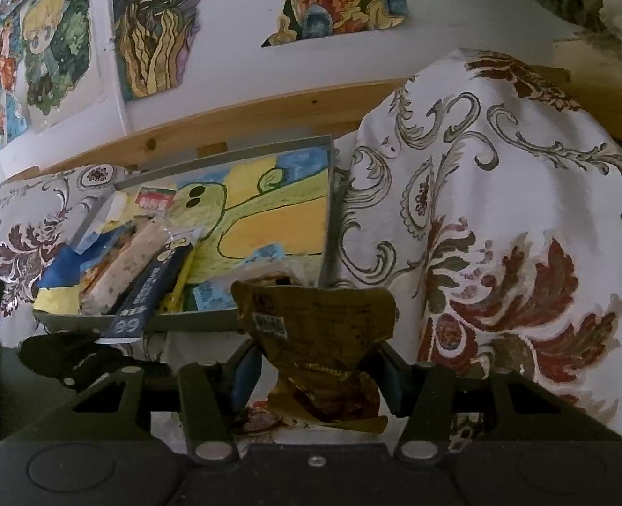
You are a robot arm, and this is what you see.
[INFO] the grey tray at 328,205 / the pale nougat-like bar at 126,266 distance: 20.7 cm
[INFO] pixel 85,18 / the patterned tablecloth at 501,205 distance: 79.8 cm
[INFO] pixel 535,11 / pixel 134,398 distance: 67.6 cm
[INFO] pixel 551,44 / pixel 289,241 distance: 53.8 cm
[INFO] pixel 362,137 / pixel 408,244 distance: 16.5 cm
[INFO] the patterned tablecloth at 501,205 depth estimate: 17.5 cm
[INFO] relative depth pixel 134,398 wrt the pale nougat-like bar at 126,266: -24.5 cm
